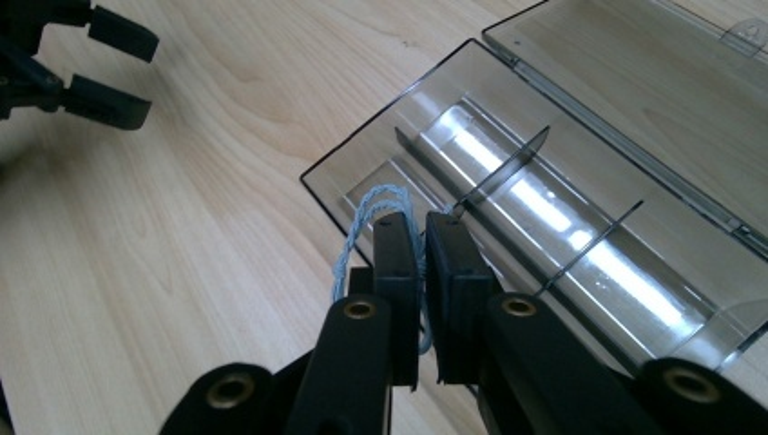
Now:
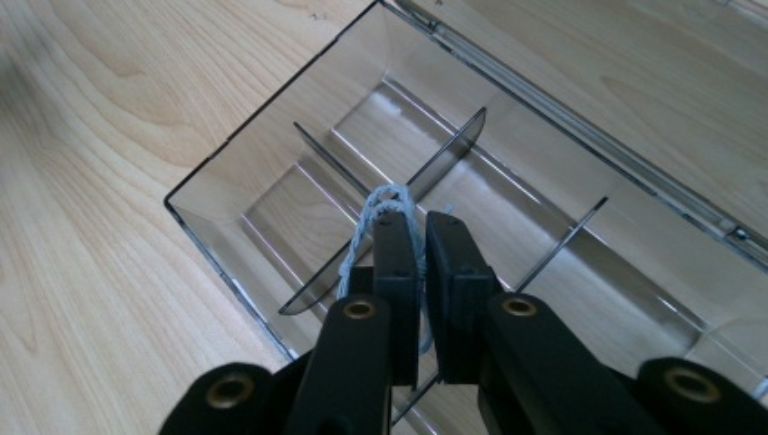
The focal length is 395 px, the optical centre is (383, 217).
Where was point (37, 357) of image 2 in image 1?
[172, 296]
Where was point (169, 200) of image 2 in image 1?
[304, 178]
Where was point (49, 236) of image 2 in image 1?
[182, 203]
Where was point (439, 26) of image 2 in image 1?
[519, 62]
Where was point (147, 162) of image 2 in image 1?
[263, 150]
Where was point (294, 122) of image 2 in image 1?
[395, 127]
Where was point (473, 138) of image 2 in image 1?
[535, 150]
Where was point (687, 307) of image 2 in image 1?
[703, 294]
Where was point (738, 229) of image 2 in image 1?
[742, 226]
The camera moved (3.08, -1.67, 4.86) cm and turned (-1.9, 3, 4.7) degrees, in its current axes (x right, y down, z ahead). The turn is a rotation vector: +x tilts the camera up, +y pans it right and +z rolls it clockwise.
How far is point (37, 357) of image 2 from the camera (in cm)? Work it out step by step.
Match in image 1: (172, 296)
Lens distortion: small
Without the rotation = (172, 296) rotated by (1.9, -3, -4.7) degrees = (153, 303)
Parallax in x = 153 - 37 = 116 px
Pixels from centre = 153 - 383 = -230 px
Depth = (focal length * move right - pixels from centre * move ahead) / parallax = (395 * 3.08 - (-230) * 4.86) / 116 = (1216.6 - (-1117.8)) / 116 = 2334.4 / 116 = 20.1 cm
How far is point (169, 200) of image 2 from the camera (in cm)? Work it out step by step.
Match in image 1: (304, 178)
Lens distortion: small
Without the rotation = (304, 178) rotated by (1.9, -3, -4.7) degrees = (278, 172)
Parallax in x = 278 - 169 = 109 px
Pixels from centre = 278 - 383 = -105 px
Depth = (focal length * move right - pixels from centre * move ahead) / parallax = (395 * 3.08 - (-105) * 4.86) / 109 = (1216.6 - (-510.3)) / 109 = 1726.9 / 109 = 15.8 cm
